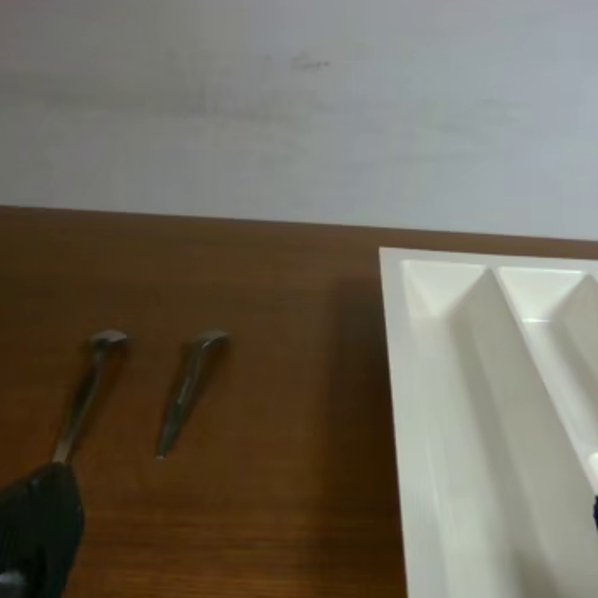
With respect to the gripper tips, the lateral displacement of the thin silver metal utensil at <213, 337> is 101 millimeters to the left.
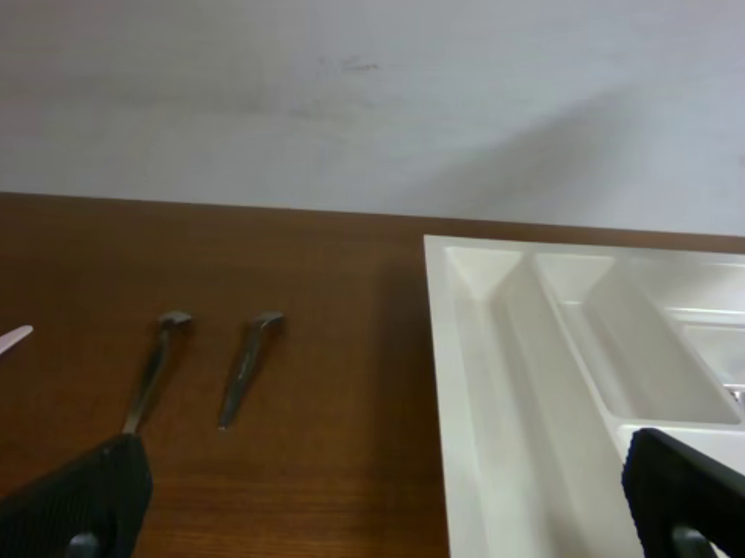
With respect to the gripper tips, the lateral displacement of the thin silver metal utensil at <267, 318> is 103 millimeters to the left.
